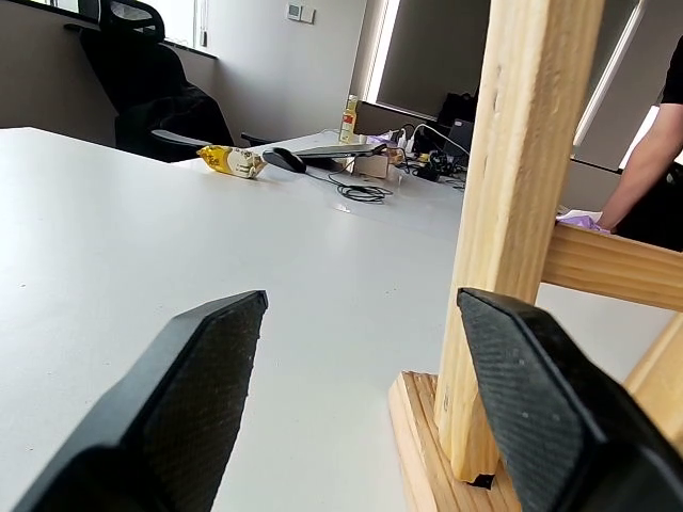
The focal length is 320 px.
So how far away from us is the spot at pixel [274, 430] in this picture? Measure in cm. Around 17.4 centimetres
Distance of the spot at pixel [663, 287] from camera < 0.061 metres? No
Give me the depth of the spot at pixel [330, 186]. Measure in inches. Around 27.0 inches
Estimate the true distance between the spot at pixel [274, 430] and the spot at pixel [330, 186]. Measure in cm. Around 58.2 centimetres
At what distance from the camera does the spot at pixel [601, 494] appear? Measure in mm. Around 48 millimetres
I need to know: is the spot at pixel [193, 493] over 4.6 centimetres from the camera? Yes
